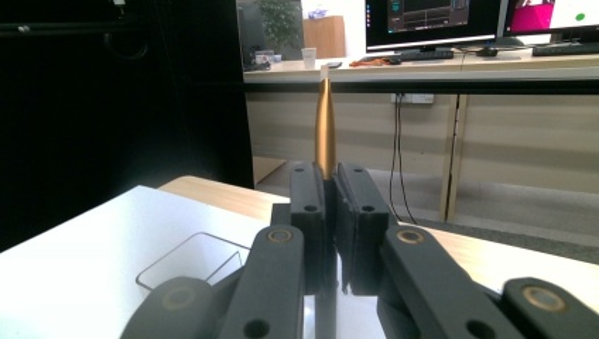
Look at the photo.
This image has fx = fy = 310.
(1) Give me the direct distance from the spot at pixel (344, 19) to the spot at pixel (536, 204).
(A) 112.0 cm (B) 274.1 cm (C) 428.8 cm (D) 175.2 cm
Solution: (B) 274.1 cm
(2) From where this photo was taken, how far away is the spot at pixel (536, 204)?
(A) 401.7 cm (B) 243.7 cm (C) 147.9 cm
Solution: (C) 147.9 cm
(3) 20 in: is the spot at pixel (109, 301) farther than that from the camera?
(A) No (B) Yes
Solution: (A) No
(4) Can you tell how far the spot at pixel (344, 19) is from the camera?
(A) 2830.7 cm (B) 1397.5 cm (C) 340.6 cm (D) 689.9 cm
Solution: (C) 340.6 cm
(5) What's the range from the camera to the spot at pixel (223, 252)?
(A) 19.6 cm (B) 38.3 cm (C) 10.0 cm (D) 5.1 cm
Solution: (B) 38.3 cm
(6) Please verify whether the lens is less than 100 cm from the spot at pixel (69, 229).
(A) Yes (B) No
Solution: (A) Yes
